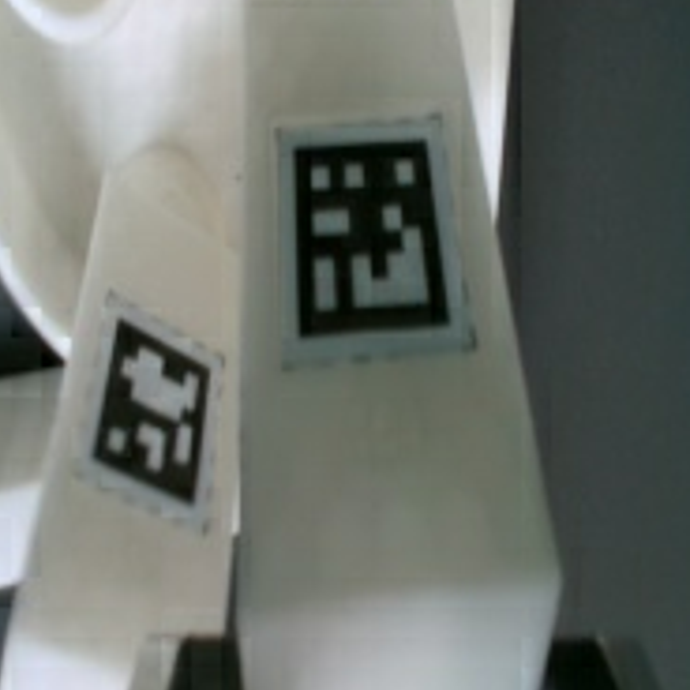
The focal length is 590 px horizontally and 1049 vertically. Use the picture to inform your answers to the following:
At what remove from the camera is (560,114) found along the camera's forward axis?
17.9cm

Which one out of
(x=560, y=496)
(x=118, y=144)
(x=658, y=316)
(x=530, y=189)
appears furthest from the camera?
(x=560, y=496)

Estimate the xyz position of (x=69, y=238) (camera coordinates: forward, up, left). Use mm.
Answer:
(163, 16, 75)

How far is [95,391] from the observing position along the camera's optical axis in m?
0.121

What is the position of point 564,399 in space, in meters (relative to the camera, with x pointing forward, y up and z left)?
(0.219, -0.011, -0.081)

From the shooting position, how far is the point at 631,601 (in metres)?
0.267

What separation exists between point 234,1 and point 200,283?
42mm

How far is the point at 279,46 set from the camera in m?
0.099

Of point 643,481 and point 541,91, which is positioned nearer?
point 541,91

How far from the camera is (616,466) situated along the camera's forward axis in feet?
0.773

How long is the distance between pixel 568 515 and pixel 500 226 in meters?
0.089

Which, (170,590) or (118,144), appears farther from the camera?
(118,144)

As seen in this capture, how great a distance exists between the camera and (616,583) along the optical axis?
26.1 centimetres

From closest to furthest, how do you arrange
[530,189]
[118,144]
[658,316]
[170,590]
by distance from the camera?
1. [170,590]
2. [118,144]
3. [530,189]
4. [658,316]

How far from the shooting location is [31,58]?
0.149 metres

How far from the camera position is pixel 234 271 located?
152 millimetres

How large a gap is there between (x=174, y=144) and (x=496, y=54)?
0.086 metres

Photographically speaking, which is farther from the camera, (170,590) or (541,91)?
(541,91)

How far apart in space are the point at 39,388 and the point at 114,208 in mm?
62

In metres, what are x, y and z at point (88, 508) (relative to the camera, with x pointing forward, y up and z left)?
(0.112, -0.017, 0.049)

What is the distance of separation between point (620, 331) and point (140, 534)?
0.559ft

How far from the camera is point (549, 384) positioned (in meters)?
0.215

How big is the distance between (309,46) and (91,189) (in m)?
0.090
